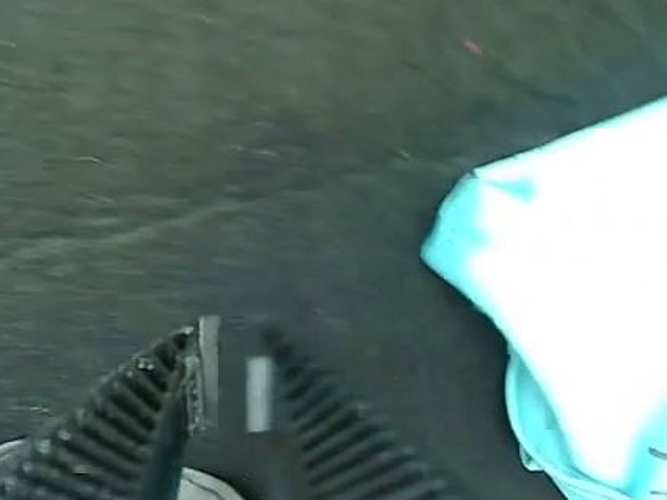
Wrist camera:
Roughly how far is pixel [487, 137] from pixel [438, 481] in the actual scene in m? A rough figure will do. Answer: 0.10m
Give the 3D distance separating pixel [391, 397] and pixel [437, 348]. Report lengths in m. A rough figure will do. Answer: 0.02m
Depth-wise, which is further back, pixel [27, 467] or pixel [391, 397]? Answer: Pixel [391, 397]
